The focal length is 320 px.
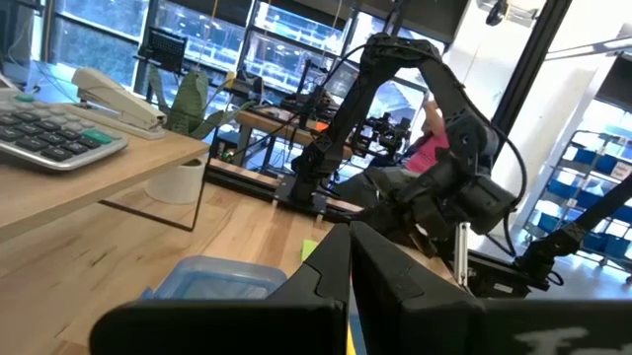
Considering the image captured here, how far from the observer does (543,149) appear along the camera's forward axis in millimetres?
3686

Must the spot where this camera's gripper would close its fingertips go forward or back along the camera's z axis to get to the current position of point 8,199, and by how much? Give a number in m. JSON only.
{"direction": "forward", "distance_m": 0.092}

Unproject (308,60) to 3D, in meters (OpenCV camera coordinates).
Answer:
(-0.114, -1.300, 3.451)

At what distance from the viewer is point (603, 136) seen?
356.8 cm

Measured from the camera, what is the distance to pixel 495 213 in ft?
1.512

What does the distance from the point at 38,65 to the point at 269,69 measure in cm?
252.4

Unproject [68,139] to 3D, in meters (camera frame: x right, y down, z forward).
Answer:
(-0.219, -0.036, 0.277)

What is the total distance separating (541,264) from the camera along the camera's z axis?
0.777 m

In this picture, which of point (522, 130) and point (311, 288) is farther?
point (522, 130)

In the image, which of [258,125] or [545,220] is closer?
[258,125]

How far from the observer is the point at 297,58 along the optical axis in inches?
144.14

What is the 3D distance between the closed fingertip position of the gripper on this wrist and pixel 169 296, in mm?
325

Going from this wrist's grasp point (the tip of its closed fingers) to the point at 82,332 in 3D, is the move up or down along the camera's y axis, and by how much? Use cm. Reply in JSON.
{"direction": "down", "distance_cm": 12.2}

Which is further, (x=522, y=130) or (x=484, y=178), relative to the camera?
(x=522, y=130)

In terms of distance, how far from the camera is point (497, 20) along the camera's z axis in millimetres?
3858

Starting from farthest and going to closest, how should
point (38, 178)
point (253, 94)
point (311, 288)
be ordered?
point (253, 94), point (38, 178), point (311, 288)

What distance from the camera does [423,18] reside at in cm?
396.6

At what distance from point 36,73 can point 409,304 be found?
4.789m

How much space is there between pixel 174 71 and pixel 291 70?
4.313ft

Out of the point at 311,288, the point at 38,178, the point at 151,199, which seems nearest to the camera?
the point at 311,288

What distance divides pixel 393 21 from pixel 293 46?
1.123 m

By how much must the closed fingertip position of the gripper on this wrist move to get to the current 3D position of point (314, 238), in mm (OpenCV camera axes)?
(-20, 98, 543)

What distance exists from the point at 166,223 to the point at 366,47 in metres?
0.480

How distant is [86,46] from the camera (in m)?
3.528

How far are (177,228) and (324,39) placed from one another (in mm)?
3572

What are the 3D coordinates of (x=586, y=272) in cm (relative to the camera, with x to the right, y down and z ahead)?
(305.4, 105.3, 361.8)

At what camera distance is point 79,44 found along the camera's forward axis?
3.525 metres
